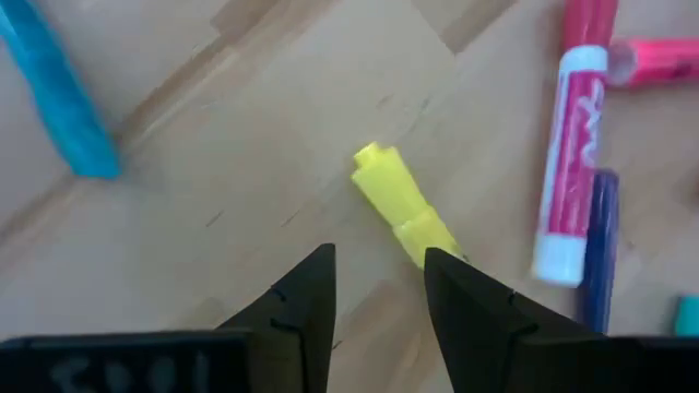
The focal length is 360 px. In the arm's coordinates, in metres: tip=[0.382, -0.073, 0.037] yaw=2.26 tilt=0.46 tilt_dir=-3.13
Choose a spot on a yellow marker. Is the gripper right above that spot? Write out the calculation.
Yellow marker: at (402, 207)
Where the gripper would land: (364, 252)
Error right in the image ≈ 0.009 m
Error up in the image ≈ 0.016 m
Image right, in the arm's axes = (cos(yaw), sin(yaw)) = (cos(2.26), sin(2.26)) = (-0.636, 0.772)
Image up, in the arm's axes = (-sin(yaw), cos(yaw)) = (-0.772, -0.636)
Move = error right × image right + error up × image up = 0.009 × (-0.636, 0.772) + 0.016 × (-0.772, -0.636) = (-0.018, -0.003) m
Target = tip + move = (0.382, -0.073) + (-0.018, -0.003) = (0.364, -0.076) m
Length of the move = √((-0.018)² + (-0.003)²) = 0.018 m
Lined up (within 0.02 m)? 0.018 < 0.02, so yes
